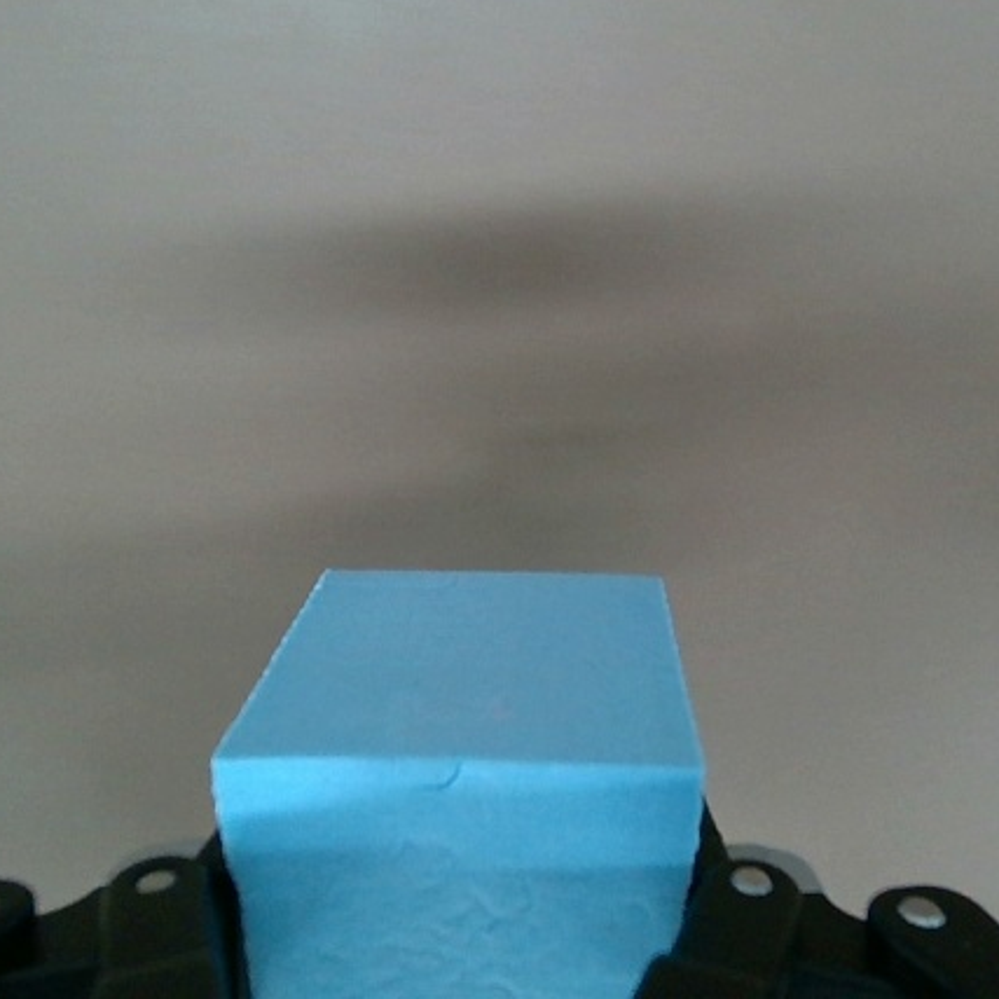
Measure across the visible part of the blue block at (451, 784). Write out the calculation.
True span ~ 6.1 cm
Opposite edges: (214, 784), (700, 784)
Apparent span = 700 - 214 = 486 px
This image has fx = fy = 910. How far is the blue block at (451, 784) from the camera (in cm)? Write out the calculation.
Depth = focal length * true span / apparent span = 910 * 6.1 / 486 = 11.4 cm
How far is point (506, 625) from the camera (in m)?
0.143
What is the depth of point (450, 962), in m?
0.118
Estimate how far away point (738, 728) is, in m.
0.367
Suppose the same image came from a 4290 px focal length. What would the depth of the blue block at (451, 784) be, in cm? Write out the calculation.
Depth = focal length * true span / apparent span = 4290 * 6.1 / 486 = 53.8 cm
